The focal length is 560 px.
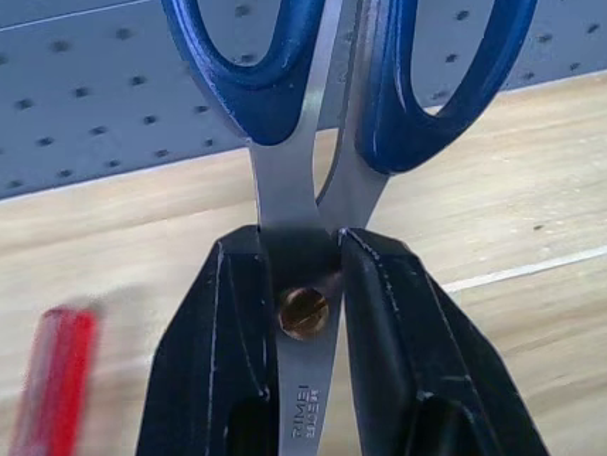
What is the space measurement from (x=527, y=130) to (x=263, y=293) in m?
0.239

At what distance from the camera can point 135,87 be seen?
0.241m

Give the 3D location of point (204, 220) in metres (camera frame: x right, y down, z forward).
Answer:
(-0.045, -0.004, 0.251)

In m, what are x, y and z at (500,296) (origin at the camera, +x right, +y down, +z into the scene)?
(0.079, 0.028, 0.235)

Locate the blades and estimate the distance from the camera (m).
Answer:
(304, 176), 0.099 m

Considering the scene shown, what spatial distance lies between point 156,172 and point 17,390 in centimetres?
11.2

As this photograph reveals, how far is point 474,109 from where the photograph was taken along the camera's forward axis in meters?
0.107

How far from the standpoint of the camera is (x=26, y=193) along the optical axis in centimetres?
27.3

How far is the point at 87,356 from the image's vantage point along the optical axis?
0.215 meters

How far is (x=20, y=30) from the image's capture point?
0.668 ft

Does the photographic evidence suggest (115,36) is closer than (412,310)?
No

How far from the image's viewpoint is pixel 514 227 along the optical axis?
24.9cm

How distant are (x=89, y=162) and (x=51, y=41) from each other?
7.1 centimetres

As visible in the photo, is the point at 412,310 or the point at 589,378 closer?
the point at 412,310

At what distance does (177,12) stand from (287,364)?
6.7cm

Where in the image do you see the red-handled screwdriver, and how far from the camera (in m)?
[57, 395], 0.202 m

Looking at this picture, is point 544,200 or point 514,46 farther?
point 544,200

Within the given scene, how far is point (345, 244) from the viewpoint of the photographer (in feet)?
0.328

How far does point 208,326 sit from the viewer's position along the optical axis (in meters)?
0.074
